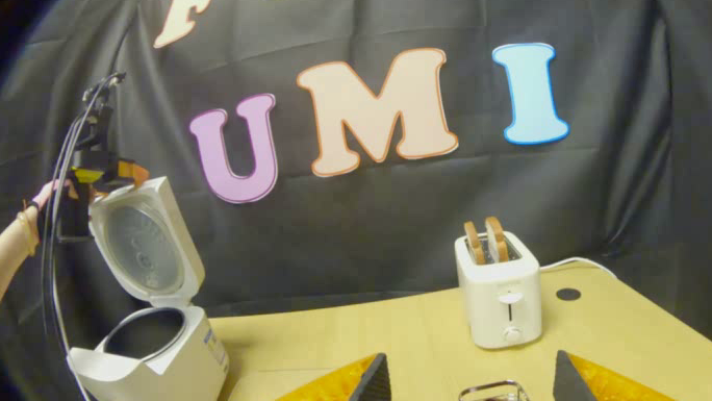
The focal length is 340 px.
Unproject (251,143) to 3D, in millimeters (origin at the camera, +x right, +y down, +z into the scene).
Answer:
(-289, -171, 854)

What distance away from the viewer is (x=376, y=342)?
589 mm

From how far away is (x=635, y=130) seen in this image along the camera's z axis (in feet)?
2.12

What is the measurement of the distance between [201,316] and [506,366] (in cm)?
52.1

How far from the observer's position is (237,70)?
0.81 meters

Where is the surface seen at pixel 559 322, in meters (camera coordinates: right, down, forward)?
(0.357, 0.255, 0.484)

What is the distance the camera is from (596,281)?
572 millimetres

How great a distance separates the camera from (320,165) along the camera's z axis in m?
0.83

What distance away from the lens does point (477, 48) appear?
2.390 feet

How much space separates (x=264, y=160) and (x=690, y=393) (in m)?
1.02

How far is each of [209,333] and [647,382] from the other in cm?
70.7

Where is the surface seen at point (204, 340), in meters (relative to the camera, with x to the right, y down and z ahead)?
(-0.282, 0.246, 0.483)

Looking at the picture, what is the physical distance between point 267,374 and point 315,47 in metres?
0.82

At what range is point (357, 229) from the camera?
2.804 feet

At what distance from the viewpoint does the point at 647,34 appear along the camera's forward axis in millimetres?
588

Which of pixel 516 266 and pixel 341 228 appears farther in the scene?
pixel 341 228

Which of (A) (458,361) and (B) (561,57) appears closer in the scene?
(A) (458,361)

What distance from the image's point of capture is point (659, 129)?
2.030 feet

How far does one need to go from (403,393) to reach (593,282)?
1.654 ft

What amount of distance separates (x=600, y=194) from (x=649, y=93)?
39.0 cm
